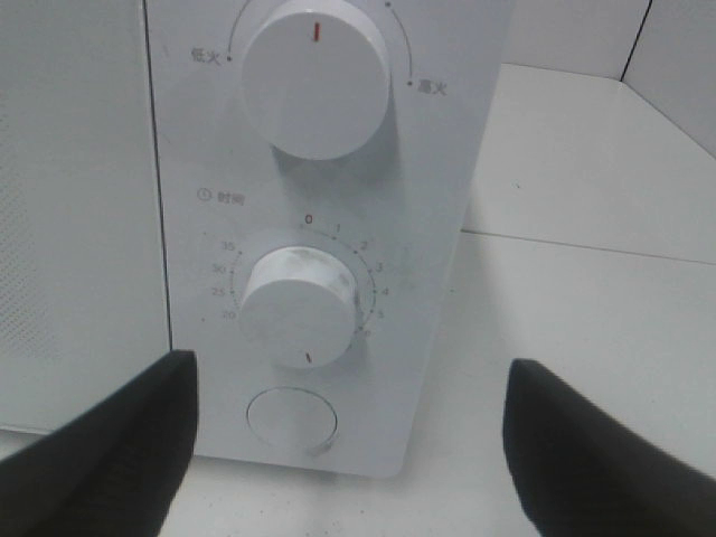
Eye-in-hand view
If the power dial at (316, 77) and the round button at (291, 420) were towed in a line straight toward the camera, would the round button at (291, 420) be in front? no
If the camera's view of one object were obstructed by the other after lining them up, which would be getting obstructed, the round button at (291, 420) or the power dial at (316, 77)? the round button
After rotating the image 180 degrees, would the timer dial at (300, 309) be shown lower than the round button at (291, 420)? yes
